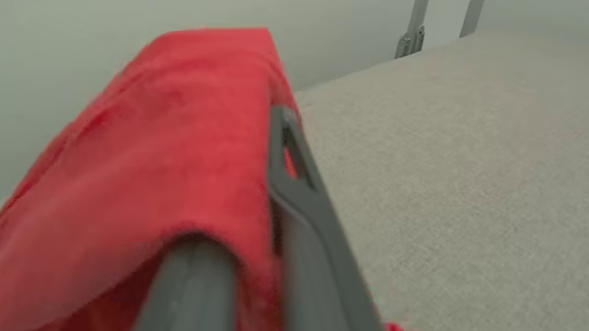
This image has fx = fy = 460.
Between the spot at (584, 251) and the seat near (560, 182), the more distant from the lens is the seat near (560, 182).
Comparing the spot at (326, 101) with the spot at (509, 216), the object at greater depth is the spot at (326, 101).
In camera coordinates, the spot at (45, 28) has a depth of 497 millimeters.
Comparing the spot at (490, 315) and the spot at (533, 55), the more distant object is the spot at (533, 55).
